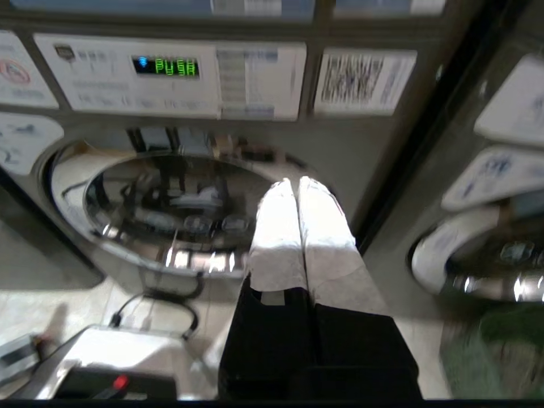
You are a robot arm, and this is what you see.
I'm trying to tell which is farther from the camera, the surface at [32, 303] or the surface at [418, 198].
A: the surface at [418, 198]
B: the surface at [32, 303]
B: the surface at [32, 303]
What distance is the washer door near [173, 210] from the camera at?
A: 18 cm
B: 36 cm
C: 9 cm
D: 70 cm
D: 70 cm
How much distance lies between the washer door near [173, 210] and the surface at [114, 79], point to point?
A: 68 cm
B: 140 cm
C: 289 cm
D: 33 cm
D: 33 cm
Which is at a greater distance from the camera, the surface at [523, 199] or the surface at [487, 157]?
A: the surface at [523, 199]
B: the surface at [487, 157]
A: the surface at [523, 199]
